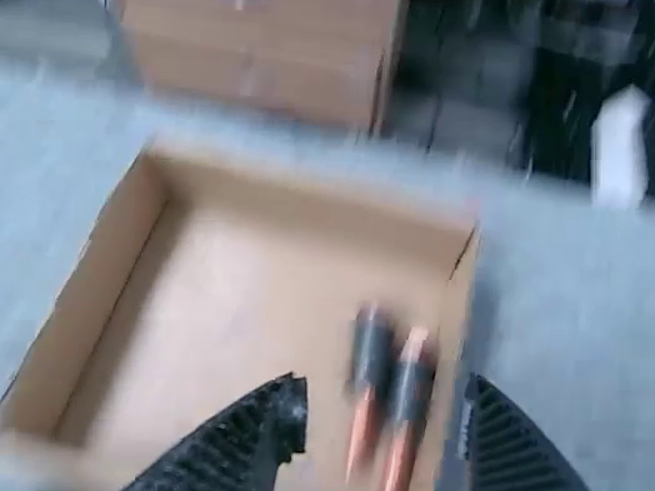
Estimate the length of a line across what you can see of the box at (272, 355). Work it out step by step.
True size ~ 15.4 cm
Edge pixels: (59, 297), (451, 405)
Size in the image = sqrt((451 - 59)**2 + (405 - 297)**2) = 407 px
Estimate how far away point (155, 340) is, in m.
0.250
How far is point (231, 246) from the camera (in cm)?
26.4
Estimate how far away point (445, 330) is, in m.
0.242
